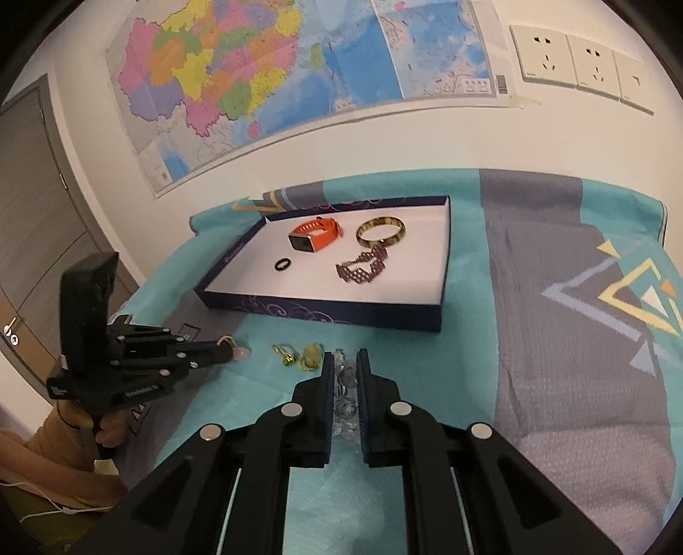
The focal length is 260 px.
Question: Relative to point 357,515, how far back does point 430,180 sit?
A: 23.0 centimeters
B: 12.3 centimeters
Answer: A

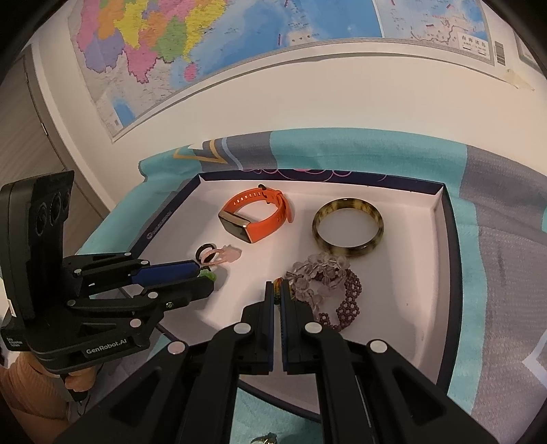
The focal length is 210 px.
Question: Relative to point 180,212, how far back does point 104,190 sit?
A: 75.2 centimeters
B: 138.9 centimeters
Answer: A

